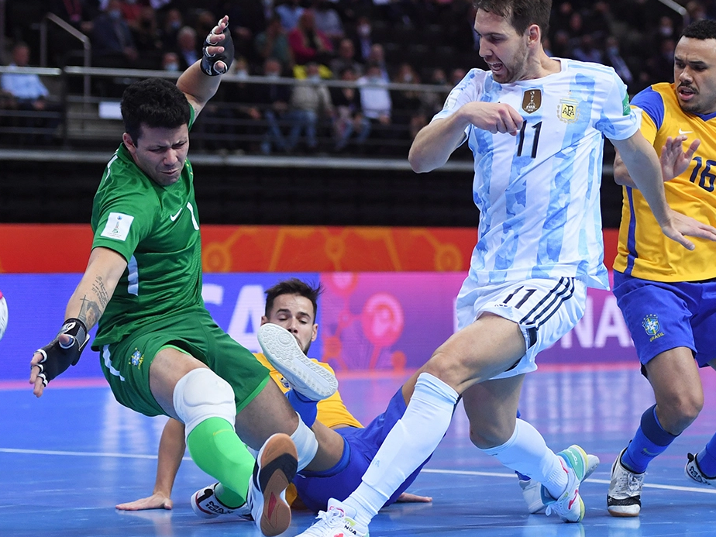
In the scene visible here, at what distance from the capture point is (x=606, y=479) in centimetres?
647

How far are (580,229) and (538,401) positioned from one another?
218 inches

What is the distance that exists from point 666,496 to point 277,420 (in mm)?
2173

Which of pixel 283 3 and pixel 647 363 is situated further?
pixel 283 3

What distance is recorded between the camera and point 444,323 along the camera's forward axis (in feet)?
44.4

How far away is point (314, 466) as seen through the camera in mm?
5129

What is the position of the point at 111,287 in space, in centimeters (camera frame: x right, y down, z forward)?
(-92, 7, 452)

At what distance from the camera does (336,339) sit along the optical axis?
504 inches

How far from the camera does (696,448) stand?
7.60 meters

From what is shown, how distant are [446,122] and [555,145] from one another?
556 millimetres

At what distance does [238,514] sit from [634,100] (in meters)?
2.71

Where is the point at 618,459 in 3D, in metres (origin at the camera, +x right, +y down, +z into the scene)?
(1.21, 0.89, 5.60)

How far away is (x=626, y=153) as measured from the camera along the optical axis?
505cm

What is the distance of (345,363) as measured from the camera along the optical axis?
12.9 meters

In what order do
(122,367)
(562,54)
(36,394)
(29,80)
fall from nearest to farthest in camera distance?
1. (36,394)
2. (122,367)
3. (29,80)
4. (562,54)

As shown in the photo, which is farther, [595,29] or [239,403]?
[595,29]

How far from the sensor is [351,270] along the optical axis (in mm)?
15559

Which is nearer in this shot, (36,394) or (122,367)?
(36,394)

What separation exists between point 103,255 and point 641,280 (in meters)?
2.56

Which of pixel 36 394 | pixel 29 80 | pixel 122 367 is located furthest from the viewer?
pixel 29 80

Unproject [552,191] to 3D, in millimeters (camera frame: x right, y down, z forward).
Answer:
(775, -305, 4779)

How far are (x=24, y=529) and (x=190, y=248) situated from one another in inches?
53.4

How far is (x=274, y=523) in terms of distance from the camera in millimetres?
4275
